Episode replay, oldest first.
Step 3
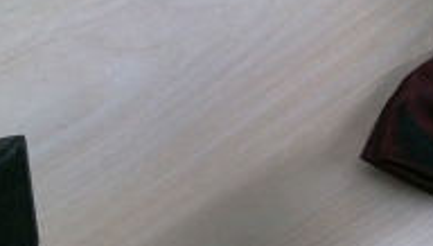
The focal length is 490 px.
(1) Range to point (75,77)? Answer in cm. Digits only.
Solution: 16.3
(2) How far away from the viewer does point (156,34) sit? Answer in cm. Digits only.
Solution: 16.4
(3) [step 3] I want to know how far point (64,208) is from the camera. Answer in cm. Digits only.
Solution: 15.6
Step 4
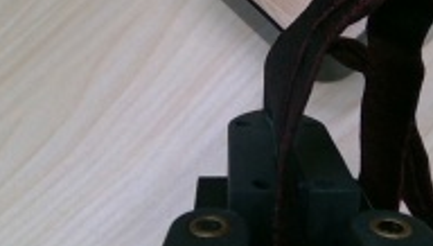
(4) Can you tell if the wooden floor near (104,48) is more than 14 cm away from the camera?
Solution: yes
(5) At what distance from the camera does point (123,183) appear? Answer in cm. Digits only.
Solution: 23.4
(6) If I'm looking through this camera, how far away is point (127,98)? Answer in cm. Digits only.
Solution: 25.0
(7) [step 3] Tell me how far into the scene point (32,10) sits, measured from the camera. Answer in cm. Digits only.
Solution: 16.8
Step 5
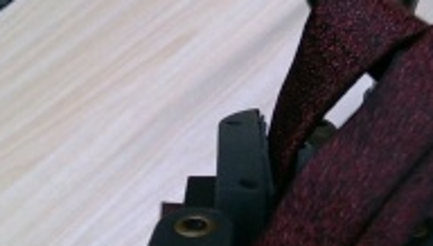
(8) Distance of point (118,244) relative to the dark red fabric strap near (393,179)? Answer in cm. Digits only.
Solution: 22.6
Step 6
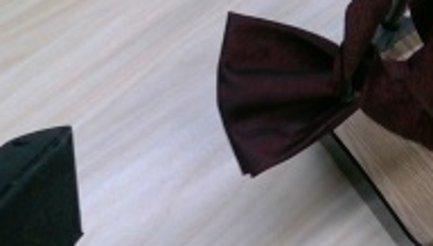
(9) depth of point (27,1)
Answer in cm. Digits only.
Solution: 29.7
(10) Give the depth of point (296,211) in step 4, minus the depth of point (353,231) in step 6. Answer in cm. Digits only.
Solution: -14.2
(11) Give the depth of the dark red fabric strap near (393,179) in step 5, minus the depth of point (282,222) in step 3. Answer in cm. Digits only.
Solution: -8.2
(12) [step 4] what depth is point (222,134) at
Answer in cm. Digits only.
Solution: 23.1
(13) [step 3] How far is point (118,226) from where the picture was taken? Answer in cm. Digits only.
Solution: 15.4
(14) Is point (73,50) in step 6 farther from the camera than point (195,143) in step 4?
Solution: yes
